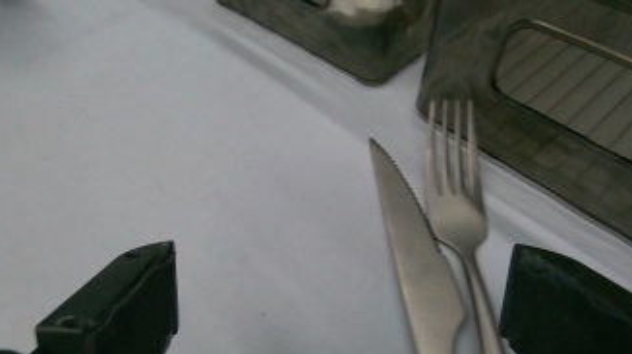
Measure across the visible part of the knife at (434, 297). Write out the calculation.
Actual size ≈ 1.8 cm
Endpoints: (407, 304), (456, 293)
Apparent size = √((456 - 407)² + (304 - 293)²) = 50 px
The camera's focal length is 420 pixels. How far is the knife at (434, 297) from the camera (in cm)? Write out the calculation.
Distance = focal length · actual size / apparent size = 420 · 1.8 / 50 = 15.1 cm
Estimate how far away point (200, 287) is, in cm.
16.5
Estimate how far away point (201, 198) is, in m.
0.190
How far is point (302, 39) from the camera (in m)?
0.240
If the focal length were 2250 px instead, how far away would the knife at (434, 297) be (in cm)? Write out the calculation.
Distance = focal length · actual size / apparent size = 2250 · 1.8 / 50 = 81.0 cm
